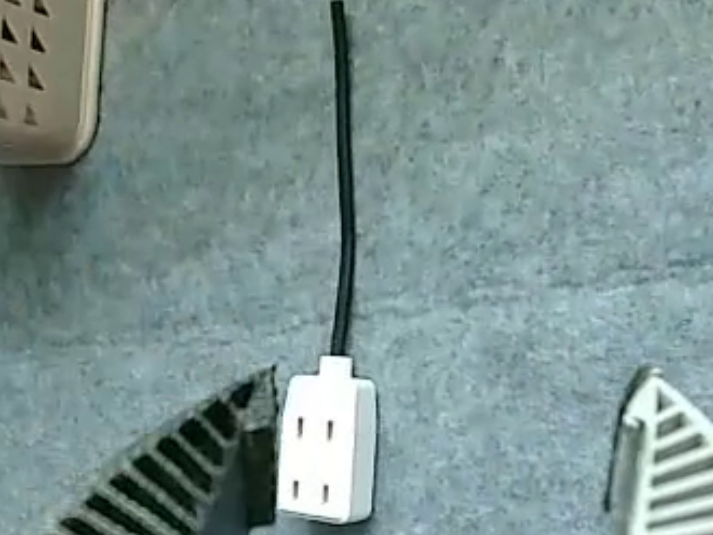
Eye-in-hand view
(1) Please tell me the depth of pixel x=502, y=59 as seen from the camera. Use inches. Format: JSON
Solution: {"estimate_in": 13.0}
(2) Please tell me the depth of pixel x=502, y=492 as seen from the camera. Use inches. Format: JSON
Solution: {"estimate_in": 12.7}
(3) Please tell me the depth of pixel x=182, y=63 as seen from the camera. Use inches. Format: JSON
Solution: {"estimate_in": 15.5}
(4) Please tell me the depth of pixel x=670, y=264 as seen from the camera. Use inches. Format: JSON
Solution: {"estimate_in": 11.9}
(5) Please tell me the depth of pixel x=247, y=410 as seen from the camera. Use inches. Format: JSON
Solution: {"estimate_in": 4.9}
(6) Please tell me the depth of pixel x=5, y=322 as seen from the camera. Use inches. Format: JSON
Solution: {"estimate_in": 17.0}
